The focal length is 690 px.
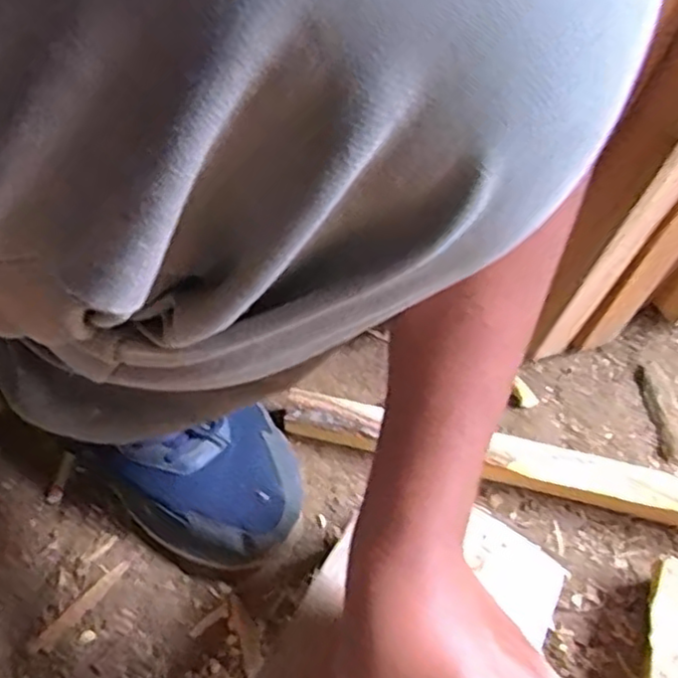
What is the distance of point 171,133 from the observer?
0.322ft

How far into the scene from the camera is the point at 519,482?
1.651 feet

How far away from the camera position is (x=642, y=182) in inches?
16.23

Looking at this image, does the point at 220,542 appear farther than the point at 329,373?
No

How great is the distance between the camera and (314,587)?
0.365 m

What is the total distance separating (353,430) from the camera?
510 millimetres

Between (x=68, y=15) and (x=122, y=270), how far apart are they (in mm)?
39

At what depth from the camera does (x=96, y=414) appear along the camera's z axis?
1.270 feet

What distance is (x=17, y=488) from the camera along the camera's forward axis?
503mm

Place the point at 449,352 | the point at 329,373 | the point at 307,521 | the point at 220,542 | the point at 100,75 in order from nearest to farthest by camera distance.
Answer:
the point at 100,75, the point at 449,352, the point at 220,542, the point at 307,521, the point at 329,373

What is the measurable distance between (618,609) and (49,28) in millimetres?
504

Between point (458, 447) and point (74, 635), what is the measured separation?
0.330 meters

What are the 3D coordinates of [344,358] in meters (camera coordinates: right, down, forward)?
(0.004, 0.016, 0.571)

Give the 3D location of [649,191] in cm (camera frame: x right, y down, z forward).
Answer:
(18.8, -8.9, 42.0)

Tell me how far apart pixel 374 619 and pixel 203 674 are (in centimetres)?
23.0

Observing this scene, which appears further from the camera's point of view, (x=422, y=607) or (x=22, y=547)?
(x=22, y=547)

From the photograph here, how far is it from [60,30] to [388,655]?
247 mm

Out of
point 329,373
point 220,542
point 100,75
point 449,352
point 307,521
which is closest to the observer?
point 100,75

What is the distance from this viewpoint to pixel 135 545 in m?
0.485

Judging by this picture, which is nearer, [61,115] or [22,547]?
[61,115]

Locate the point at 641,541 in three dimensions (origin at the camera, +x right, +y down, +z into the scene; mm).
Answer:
(220, 147, 507)

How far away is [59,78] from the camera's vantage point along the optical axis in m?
0.102
